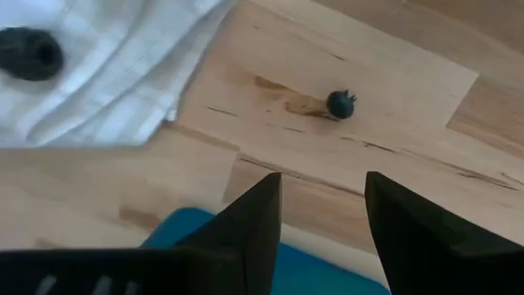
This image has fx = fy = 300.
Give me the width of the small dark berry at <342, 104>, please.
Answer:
around 14 millimeters
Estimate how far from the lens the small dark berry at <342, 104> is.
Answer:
around 153 millimeters
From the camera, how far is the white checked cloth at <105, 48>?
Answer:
around 139 millimeters
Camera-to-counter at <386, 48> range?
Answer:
around 151 millimeters
